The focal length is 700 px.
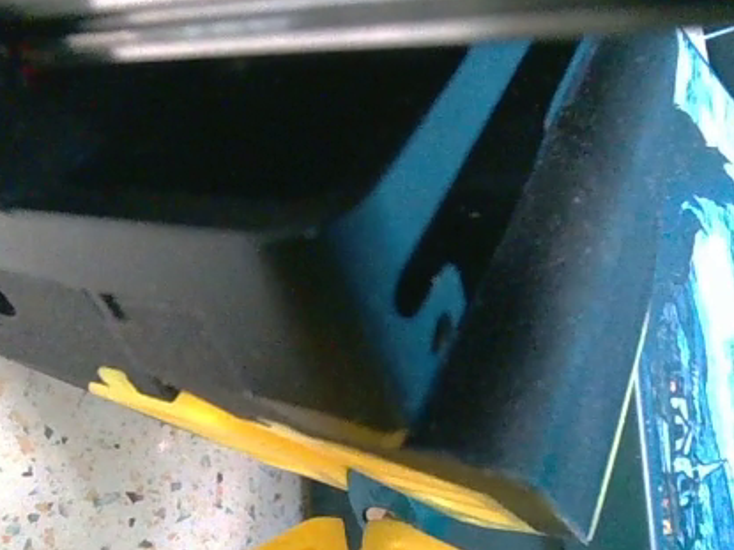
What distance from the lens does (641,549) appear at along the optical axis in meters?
0.11

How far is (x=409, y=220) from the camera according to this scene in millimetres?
34

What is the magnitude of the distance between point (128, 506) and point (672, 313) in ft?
0.35

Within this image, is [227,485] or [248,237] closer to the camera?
[248,237]

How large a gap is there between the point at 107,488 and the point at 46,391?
0.02 meters

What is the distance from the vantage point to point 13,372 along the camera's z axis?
0.362 ft

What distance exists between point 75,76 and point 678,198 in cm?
13.7

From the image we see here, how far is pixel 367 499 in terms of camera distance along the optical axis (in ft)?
0.31

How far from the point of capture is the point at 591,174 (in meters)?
0.06

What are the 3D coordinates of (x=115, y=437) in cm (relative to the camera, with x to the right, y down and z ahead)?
(-4.5, 2.9, 12.2)

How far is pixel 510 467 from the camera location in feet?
0.14

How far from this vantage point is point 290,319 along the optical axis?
0.03 meters

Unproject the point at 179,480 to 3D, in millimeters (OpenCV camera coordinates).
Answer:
(-36, 39, 130)

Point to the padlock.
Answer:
[379, 494]

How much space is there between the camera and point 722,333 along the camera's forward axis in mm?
156

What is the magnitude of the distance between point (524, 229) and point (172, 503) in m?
0.10

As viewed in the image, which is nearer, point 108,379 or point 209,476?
point 108,379

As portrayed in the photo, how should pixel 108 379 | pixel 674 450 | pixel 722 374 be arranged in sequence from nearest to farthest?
pixel 108 379 → pixel 674 450 → pixel 722 374
